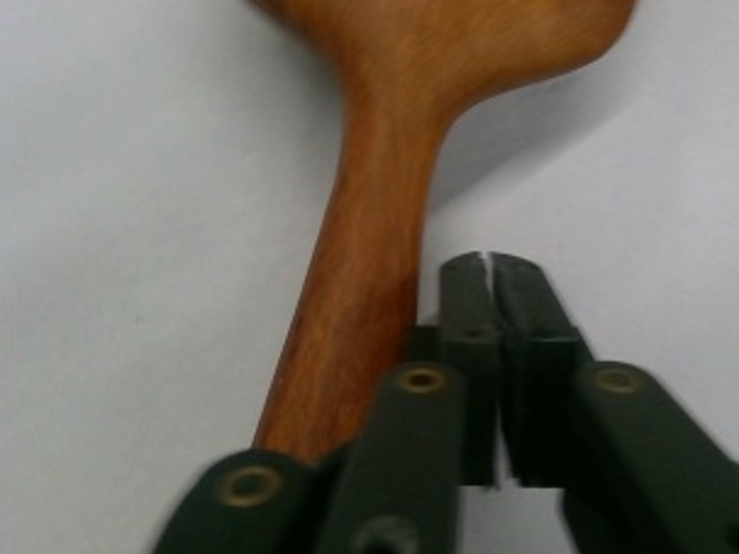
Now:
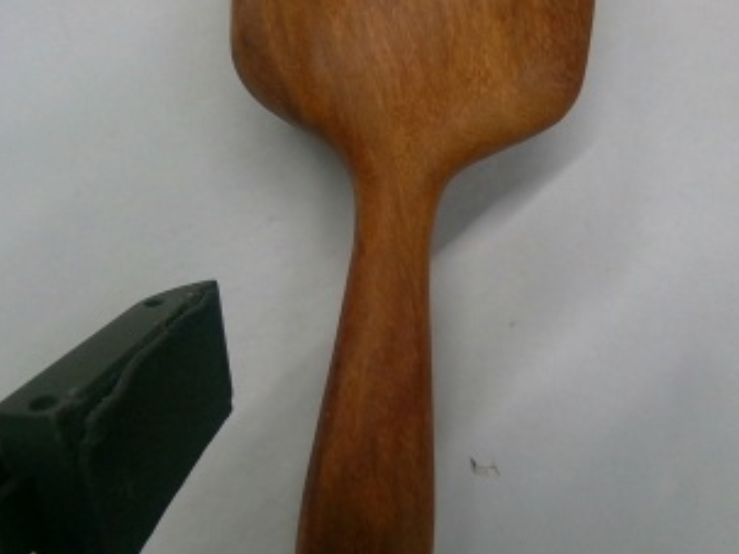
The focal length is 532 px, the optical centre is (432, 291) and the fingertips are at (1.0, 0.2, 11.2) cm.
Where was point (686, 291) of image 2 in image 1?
[726, 283]
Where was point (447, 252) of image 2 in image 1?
[449, 209]
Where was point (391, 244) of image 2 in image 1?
[381, 180]
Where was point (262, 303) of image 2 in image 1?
[225, 248]
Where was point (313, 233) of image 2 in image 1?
[294, 172]
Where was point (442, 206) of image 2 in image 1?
[449, 143]
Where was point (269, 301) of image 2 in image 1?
[234, 246]
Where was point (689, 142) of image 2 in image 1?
out of view
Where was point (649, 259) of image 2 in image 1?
[687, 241]
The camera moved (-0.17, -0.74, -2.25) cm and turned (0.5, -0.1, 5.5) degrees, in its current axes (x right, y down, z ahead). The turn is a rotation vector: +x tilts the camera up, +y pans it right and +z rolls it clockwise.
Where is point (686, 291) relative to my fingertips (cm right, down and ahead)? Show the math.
Same point in image 1: (726, 283)
Lens distortion: small
With the camera's turn undone = (726, 283) rotated by (-0.5, 0.1, -5.5) degrees = (725, 259)
Disparity in x = 725 - 686 = 39 px
Pixels from centre = 725 - 432 = 293 px
Depth = (focal length * move right - pixels from centre * move ahead) / disparity = (532 * (-0.17) - 293 * (-2.25)) / 39 = (-90.44 - (-659.25)) / 39 = 568.81 / 39 = 14.6 cm
Right of the camera = (x - centre x) * depth / focal length = (686 - 432) * 14.6 / 532 = 7.0 cm
Down from the camera = (y - centre y) * depth / focal length = (291 - 291) * 14.6 / 532 = 0.0 cm
Offset = (right, down, depth) - fingertips = (7.0, 0.0, 14.6) - (1.0, 0.2, 11.2) = (6.0, -0.2, 3.4) cm
Between the fingers? no
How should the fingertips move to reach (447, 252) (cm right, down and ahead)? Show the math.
Same point in image 1: (449, 209)
Lens distortion: small
With the camera's turn undone = (449, 209) rotated by (-0.5, 0.1, -5.5) degrees = (442, 212)
Disparity in y = 212 - 252 = -40 px
Pixels from centre = 212 - 291 = -79 px
Depth = (focal length * move down - pixels from centre * move ahead) / disparity = (532 * (-0.74) - (-79) * (-2.25)) / (-40) = (-393.68 - 177.75) / (-40) = -571.43 / (-40) = 14.3 cm
Right of the camera = (x - centre x) * depth / focal length = (447 - 432) * 14.3 / 532 = 0.4 cm
Down from the camera = (y - centre y) * depth / focal length = (252 - 291) * 14.3 / 532 = -1.0 cm
Offset = (right, down, depth) - fingertips = (0.4, -1.0, 14.3) - (1.0, 0.2, 11.2) = (-0.6, -1.2, 3.1) cm
Between the fingers? no
